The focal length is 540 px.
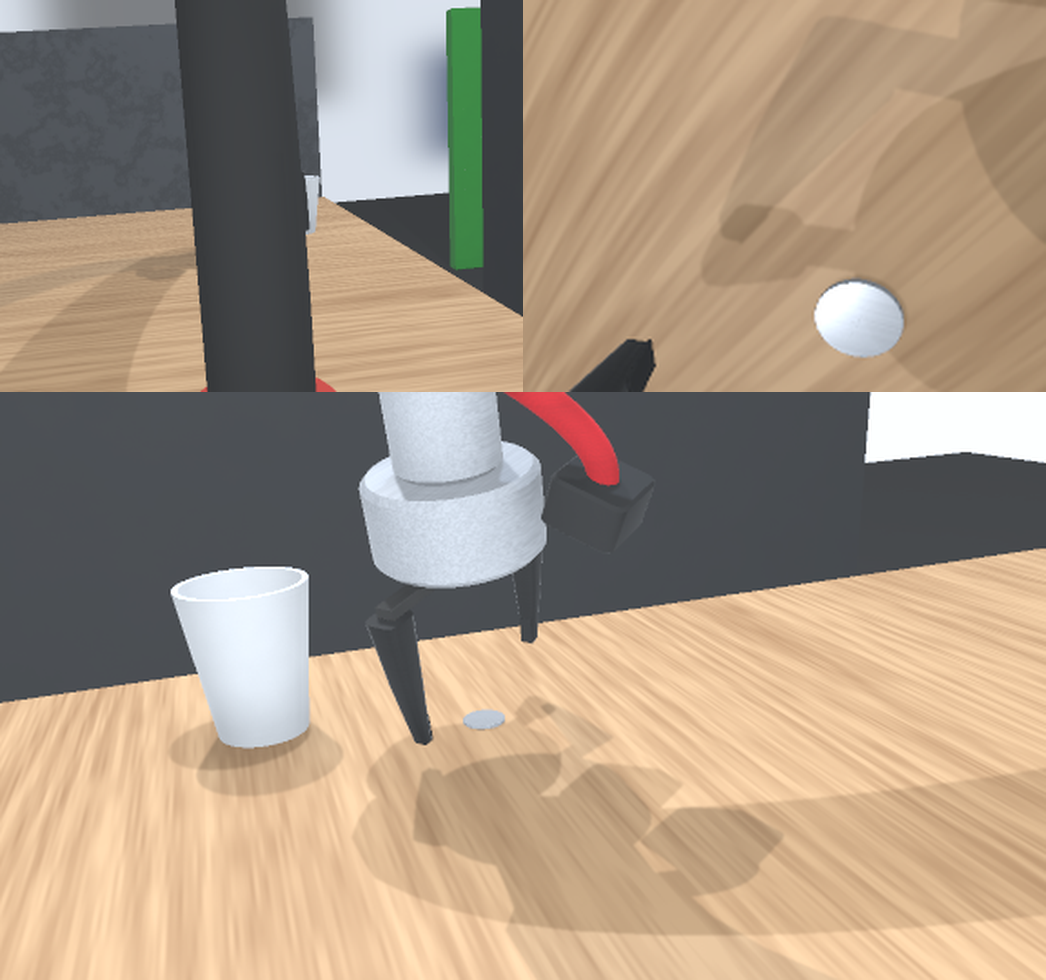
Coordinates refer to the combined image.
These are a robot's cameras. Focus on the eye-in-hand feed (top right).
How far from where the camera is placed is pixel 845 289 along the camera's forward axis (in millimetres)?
127

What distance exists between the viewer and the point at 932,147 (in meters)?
0.111

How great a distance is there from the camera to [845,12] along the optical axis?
107mm

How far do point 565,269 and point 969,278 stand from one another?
11.7 cm

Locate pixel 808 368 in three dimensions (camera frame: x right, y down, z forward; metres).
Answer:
(0.006, 0.047, 0.141)

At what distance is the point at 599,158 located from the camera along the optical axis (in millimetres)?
137

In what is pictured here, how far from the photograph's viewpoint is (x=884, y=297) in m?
0.125

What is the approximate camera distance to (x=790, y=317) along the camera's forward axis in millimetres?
137

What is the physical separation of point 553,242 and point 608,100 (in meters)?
0.051

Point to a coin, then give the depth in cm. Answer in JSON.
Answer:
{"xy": [858, 317], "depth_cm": 12.9}

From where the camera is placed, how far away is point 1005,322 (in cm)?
12.0

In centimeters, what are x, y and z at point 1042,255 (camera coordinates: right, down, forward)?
(5.8, 1.3, 11.1)

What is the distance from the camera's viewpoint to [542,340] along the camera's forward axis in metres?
0.172

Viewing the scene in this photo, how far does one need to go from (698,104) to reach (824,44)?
0.108 ft
